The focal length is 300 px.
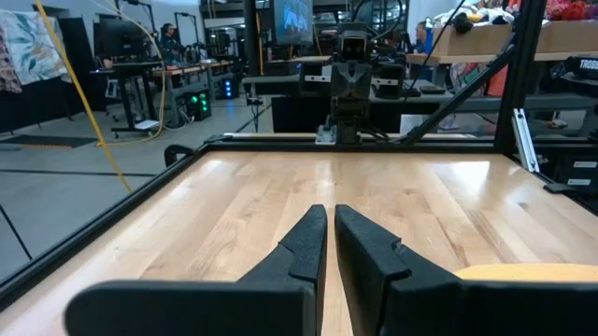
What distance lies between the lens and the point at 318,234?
3.19 inches

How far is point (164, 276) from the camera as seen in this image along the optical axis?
349 millimetres

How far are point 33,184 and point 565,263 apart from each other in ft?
12.04

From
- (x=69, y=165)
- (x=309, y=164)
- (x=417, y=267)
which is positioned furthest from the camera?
(x=69, y=165)

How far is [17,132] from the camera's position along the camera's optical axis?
4416 mm

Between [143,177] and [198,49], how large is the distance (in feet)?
10.63

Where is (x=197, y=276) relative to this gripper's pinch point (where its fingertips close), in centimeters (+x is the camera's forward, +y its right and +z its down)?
(24.1, -13.1, 10.4)

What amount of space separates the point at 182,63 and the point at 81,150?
206.3 cm

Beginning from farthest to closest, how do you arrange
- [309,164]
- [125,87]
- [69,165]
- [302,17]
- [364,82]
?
[125,87]
[69,165]
[302,17]
[309,164]
[364,82]

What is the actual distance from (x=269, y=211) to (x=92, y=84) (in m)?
5.83

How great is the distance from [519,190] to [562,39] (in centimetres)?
223.6

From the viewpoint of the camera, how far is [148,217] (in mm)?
480

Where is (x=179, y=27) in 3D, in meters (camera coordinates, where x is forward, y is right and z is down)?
(5.073, -2.054, -2.427)

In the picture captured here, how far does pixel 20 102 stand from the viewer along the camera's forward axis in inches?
175.76

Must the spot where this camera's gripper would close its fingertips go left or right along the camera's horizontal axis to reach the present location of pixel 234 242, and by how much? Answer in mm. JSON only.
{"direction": "left", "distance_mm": 101}

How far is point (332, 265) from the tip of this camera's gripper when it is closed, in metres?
0.27

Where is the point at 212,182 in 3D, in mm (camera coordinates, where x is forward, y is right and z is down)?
(604, -177, 23)

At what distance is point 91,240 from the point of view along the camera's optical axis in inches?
16.53

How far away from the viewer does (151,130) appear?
426.3cm

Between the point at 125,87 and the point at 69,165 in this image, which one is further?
the point at 125,87

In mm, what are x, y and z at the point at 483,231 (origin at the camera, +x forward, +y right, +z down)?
(418, 253, 84)

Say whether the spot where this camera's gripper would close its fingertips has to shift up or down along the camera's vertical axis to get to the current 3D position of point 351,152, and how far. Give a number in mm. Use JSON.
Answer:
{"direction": "up", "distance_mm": 64}

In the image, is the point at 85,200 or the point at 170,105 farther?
the point at 170,105

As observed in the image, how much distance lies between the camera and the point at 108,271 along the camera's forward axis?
0.36m

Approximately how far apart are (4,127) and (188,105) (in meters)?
2.52

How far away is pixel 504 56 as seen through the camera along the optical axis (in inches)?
25.09

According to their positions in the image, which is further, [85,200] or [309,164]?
[85,200]
